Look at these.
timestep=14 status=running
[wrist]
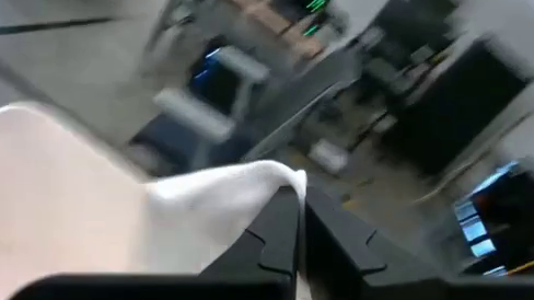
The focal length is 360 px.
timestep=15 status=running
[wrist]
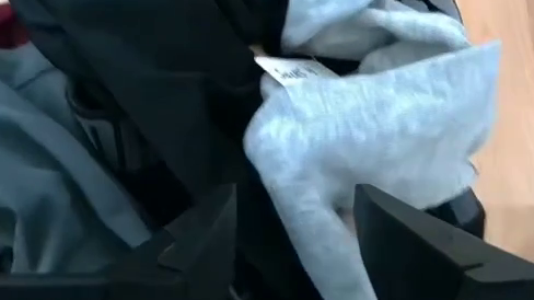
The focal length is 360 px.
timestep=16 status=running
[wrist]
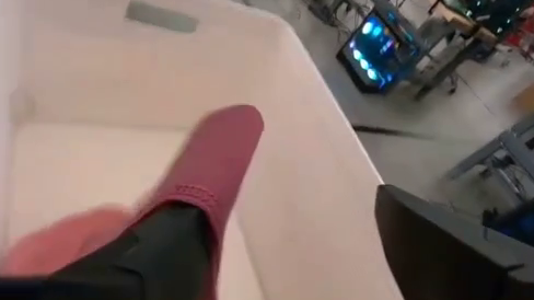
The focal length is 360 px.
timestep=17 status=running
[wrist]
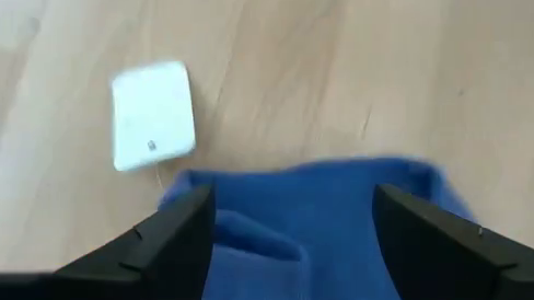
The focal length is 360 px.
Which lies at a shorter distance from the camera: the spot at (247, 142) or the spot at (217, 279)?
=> spot at (217, 279)
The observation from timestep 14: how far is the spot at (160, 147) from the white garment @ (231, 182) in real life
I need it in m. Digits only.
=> 1.17
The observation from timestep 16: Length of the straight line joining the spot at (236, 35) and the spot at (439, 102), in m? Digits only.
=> 3.68
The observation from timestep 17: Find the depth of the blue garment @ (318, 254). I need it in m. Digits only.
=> 0.15
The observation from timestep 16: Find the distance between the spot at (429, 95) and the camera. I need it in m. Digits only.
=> 3.60
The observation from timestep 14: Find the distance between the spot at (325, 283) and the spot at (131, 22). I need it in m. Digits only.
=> 3.40
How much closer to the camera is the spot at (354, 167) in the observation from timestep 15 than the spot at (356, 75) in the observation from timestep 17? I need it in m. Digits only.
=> 0.05
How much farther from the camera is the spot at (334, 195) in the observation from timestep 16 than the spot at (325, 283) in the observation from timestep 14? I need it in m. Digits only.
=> 0.27
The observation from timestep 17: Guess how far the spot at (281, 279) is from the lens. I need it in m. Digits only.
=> 0.14
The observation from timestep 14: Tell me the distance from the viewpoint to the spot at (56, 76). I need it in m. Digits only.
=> 2.03
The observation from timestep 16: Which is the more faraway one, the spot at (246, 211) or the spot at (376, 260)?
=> spot at (246, 211)
